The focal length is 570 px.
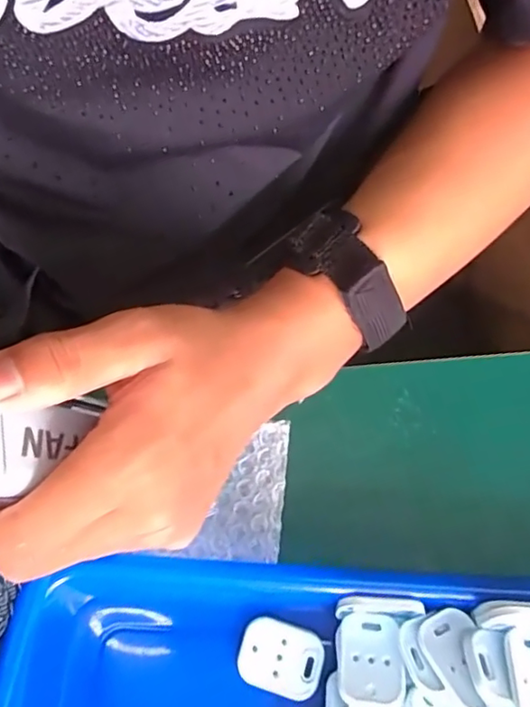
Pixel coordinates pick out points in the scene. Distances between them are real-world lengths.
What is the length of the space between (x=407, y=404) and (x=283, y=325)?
0.409 ft

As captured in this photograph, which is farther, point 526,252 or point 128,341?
point 526,252

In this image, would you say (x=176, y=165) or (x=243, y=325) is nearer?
(x=243, y=325)

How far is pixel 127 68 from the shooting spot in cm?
20.2

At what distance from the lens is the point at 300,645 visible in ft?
0.907

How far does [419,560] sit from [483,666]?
0.060 meters

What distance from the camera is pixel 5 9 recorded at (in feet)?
0.579

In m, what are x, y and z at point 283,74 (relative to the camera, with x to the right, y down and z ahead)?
(0.007, -0.104, 0.211)

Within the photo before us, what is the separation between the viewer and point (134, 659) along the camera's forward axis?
0.909ft

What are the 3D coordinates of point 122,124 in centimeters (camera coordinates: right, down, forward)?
(-6.0, -9.6, 23.7)

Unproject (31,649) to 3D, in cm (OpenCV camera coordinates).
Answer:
(-10.5, 13.3, 25.8)

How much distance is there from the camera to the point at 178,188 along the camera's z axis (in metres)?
0.279

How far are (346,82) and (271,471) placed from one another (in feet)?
0.626

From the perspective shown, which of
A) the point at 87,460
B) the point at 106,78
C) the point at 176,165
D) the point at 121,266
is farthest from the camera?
the point at 121,266

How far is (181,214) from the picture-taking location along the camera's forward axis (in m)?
0.285

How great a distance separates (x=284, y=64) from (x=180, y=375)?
0.120m

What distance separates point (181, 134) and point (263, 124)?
3.6 cm

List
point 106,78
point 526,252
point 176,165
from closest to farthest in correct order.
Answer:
point 106,78, point 176,165, point 526,252

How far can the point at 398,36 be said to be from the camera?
0.189m

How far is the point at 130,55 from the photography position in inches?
7.63

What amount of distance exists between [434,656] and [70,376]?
198 mm

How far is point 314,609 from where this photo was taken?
0.922 feet

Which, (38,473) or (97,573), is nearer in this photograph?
(38,473)
